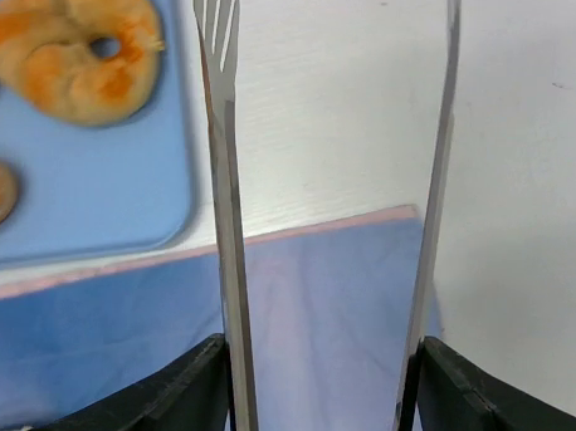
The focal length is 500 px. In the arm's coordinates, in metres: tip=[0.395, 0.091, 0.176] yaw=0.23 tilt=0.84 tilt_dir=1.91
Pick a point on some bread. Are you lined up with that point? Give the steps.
Bread: at (39, 33)
Going straight down, the gripper lands at: (359, 303)
Error right in the picture: about -0.190 m
Error up in the picture: about 0.166 m
Picture right, in the arm's axes = (cos(yaw), sin(yaw)) = (cos(0.23), sin(0.23)) = (0.974, 0.228)
Picture up, in the arm's axes = (-sin(yaw), cos(yaw)) = (-0.228, 0.974)
Move = error right * picture right + error up * picture up = -0.190 * (0.974, 0.228) + 0.166 * (-0.228, 0.974) = (-0.223, 0.118) m
Target = tip + move = (0.395, 0.091) + (-0.223, 0.118) = (0.172, 0.209) m
Distance to move = sqrt((-0.223)^2 + 0.118^2) = 0.252 m
Lined up (within 0.02 m)? 0.252 >= 0.02, so no
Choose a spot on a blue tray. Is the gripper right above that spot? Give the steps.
Blue tray: at (106, 190)
Going straight down, the gripper lands at: (359, 303)
Error right in the picture: about -0.173 m
Error up in the picture: about 0.076 m
Picture right, in the arm's axes = (cos(yaw), sin(yaw)) = (cos(0.23), sin(0.23)) = (0.974, 0.228)
Picture up, in the arm's axes = (-sin(yaw), cos(yaw)) = (-0.228, 0.974)
Move = error right * picture right + error up * picture up = -0.173 * (0.974, 0.228) + 0.076 * (-0.228, 0.974) = (-0.186, 0.035) m
Target = tip + move = (0.395, 0.091) + (-0.186, 0.035) = (0.209, 0.126) m
Distance to move = sqrt((-0.186)^2 + 0.035^2) = 0.189 m
Lined up (within 0.02 m)? 0.189 >= 0.02, so no
